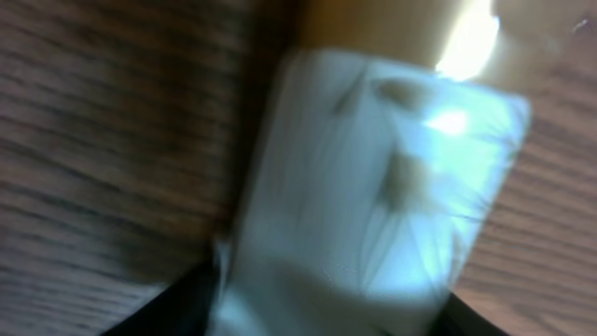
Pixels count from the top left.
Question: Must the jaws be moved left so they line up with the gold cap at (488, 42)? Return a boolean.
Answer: False

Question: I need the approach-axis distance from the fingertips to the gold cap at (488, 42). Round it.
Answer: 0.04 m.

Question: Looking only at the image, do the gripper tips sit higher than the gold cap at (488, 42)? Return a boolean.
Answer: False.

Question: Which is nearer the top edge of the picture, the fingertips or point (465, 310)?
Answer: The fingertips.

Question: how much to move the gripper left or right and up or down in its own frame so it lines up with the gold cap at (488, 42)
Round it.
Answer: Right by 0.06 m / up by 0.07 m.

